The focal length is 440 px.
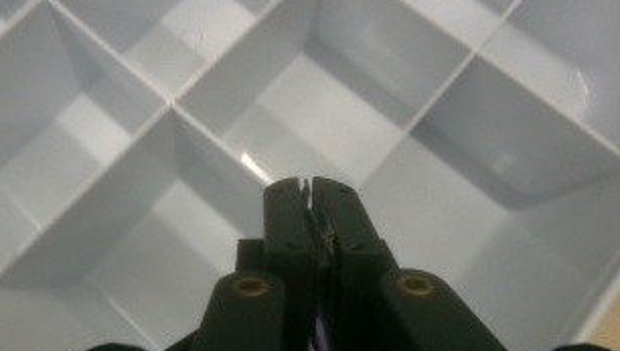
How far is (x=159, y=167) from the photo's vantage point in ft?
0.523

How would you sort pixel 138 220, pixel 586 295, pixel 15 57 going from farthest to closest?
pixel 138 220 > pixel 15 57 > pixel 586 295

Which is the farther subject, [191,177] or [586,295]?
[191,177]

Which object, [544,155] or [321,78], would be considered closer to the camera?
[544,155]

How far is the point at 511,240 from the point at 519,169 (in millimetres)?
29

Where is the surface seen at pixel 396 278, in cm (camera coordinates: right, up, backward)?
(1.3, -1.6, -7.1)

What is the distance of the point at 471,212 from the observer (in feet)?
0.632

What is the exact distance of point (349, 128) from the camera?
0.198 m

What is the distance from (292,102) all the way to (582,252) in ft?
0.396

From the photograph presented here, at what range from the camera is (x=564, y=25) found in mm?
207

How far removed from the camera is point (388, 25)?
0.550ft

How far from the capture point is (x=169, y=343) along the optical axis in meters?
0.167

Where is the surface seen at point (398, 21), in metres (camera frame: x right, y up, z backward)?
(0.031, 0.055, -0.163)

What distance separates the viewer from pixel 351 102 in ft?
0.661

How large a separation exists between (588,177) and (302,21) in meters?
0.118

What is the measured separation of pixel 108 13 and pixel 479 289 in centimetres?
18.5

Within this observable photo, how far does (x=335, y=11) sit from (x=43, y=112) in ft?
0.429

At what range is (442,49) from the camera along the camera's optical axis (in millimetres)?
159

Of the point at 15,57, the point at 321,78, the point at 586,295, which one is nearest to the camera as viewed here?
the point at 586,295

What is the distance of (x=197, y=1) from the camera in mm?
209

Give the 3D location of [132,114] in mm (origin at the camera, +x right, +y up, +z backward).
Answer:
(-79, 27, -190)

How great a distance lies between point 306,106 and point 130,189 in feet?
0.282
